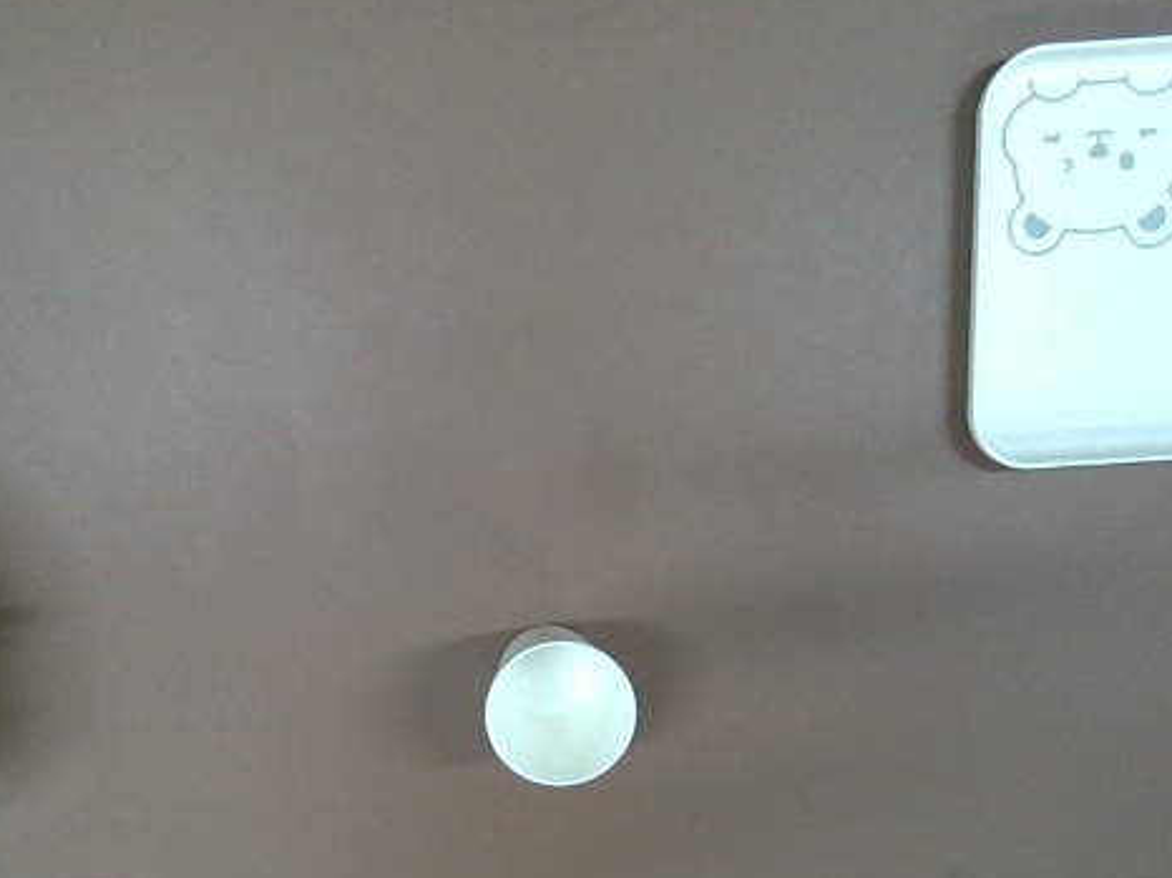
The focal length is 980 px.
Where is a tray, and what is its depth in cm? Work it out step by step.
Position in the image: (1120, 421)
Endpoints: (1111, 41), (1111, 464)
Apparent span = 464 − 41 = 423 px
Real span ≈ 22.3 cm
Distance = focal length × real span ÷ apparent span = 980 × 22.3 ÷ 423 = 51.7 cm
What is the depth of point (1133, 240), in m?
0.530
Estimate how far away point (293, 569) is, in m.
0.571
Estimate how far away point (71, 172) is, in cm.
53.3
